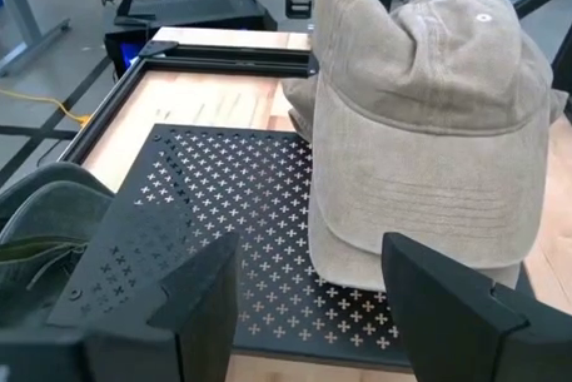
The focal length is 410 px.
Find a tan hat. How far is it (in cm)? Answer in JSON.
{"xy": [434, 108], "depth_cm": 22.6}
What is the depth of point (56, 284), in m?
0.381
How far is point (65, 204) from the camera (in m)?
0.438
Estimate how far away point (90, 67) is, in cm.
247.2
